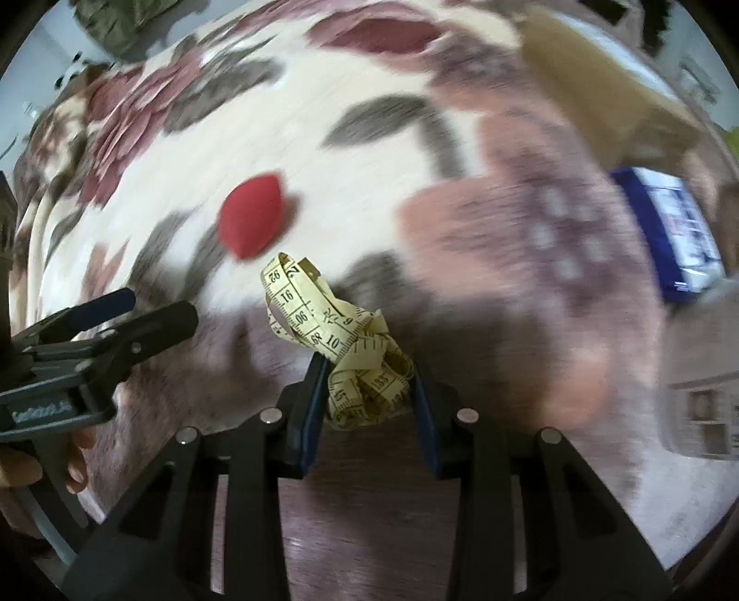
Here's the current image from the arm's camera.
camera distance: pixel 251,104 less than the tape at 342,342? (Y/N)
N

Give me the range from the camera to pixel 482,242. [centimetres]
13.2 cm

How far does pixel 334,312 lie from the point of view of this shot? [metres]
0.105 m

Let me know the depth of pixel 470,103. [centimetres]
16.1 cm

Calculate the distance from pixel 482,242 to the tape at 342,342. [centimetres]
8.5 cm

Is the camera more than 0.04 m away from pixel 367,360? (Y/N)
Y

